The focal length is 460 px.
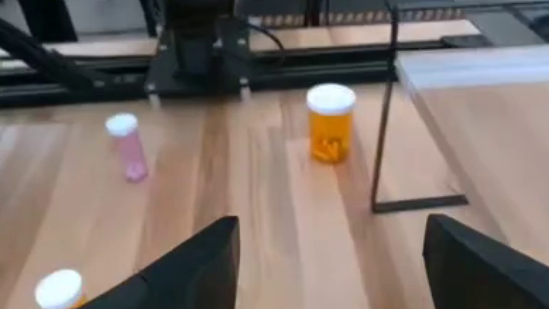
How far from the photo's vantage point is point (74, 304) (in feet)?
0.893

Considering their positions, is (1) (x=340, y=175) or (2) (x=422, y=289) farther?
(1) (x=340, y=175)

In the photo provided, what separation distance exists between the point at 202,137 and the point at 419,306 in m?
0.281

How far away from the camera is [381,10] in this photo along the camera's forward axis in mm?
2911

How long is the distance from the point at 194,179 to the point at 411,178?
8.15 inches

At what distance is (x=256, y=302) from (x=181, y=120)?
26.0 cm

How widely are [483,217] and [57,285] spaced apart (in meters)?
0.240

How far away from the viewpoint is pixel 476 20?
109.89 inches

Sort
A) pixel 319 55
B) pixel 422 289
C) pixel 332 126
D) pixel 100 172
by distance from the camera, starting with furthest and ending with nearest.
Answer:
pixel 319 55 → pixel 100 172 → pixel 332 126 → pixel 422 289

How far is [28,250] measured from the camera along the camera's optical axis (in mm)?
380

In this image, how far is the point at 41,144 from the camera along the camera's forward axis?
49.9 cm

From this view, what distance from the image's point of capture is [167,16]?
50.2cm

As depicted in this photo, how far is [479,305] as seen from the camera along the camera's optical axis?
0.256ft

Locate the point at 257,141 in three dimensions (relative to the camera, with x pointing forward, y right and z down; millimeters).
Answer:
(485, -17, -13)

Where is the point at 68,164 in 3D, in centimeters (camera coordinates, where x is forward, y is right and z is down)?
(47.0, -20.9, 1.0)

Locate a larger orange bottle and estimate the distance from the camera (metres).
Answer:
(329, 124), 0.424 metres

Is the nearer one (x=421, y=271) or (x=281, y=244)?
(x=421, y=271)

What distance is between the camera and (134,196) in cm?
42.7
